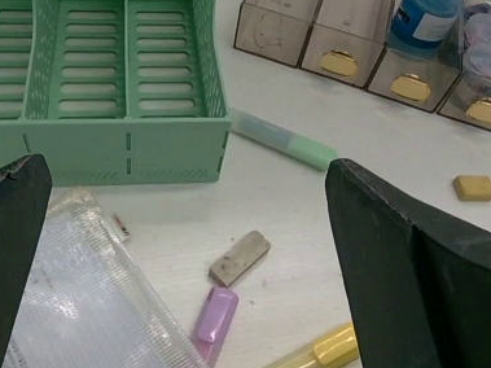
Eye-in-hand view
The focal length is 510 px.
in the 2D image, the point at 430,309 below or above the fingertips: below
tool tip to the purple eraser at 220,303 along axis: 1.9 in
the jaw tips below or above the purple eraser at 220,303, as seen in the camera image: above
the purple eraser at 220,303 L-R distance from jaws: right: 0.7 in
